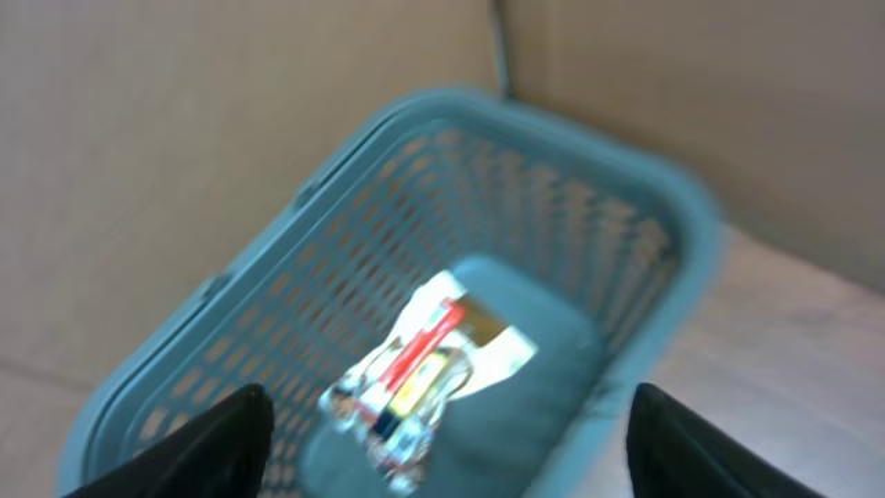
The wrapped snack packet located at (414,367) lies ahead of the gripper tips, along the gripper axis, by 12.7 inches.
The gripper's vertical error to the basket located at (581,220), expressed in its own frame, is 3.2 inches down.
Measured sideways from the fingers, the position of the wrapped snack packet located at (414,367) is 1.4 inches to the left.
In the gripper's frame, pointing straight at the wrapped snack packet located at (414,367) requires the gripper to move down.
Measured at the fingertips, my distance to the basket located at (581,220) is 13.4 inches.
